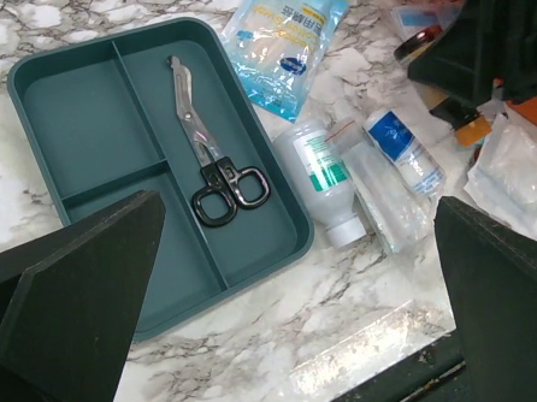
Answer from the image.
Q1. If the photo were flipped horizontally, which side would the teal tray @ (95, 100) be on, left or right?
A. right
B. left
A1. A.

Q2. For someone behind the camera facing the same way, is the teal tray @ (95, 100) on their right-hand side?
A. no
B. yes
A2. A.

